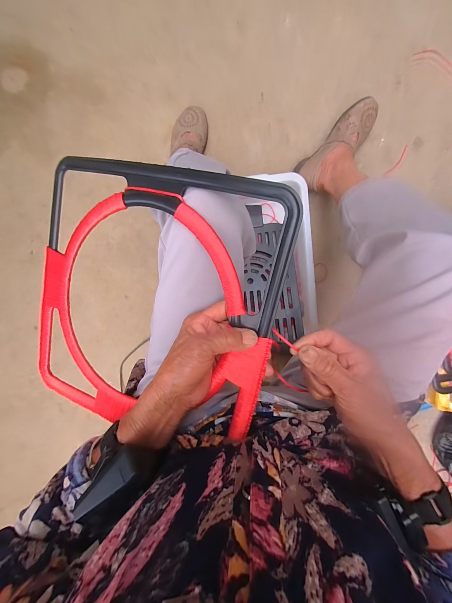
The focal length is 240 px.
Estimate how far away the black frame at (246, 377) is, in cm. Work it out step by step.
Endpoints: (152, 164), (114, 422)
Actual size ≈ 31.6 cm
Size in pixels = sqrt((152 - 114)^2 + (422 - 164)^2) = 261 px
Distance = focal length * actual size / size in pixels = 240 * 31.6 / 261 = 29.1 cm
